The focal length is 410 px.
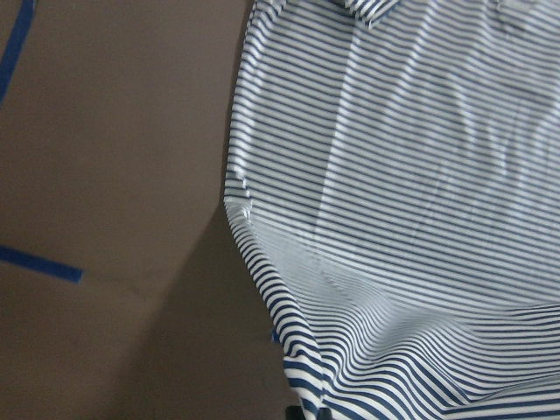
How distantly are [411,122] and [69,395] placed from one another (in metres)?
0.356

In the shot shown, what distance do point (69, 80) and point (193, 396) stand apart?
0.857ft

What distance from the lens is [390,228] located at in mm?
355

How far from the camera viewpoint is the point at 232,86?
0.322 meters

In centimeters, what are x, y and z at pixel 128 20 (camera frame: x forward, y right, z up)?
(30.5, -11.4, 14.4)

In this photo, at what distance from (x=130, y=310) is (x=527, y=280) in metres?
0.351

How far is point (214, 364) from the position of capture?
1.086 feet

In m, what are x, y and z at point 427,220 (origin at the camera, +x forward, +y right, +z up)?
(0.361, 0.130, -0.007)

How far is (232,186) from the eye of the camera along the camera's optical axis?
0.330 meters

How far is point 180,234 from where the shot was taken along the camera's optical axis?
322mm

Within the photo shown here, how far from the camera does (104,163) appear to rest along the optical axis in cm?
30.5

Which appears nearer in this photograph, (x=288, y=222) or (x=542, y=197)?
(x=288, y=222)

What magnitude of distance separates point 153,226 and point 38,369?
13.6 centimetres

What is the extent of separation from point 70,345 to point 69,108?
0.178 metres

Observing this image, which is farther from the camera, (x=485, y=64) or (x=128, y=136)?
(x=485, y=64)

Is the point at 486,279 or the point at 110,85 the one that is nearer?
the point at 110,85

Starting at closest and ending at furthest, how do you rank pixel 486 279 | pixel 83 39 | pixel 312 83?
pixel 83 39
pixel 312 83
pixel 486 279

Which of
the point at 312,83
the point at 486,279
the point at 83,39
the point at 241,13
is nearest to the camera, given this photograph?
the point at 83,39

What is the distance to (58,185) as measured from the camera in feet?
0.988

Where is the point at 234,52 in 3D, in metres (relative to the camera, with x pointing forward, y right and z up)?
(0.320, -0.036, 0.125)

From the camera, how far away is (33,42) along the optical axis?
0.293 meters

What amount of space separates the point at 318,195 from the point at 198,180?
0.101 m

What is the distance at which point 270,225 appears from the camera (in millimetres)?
334
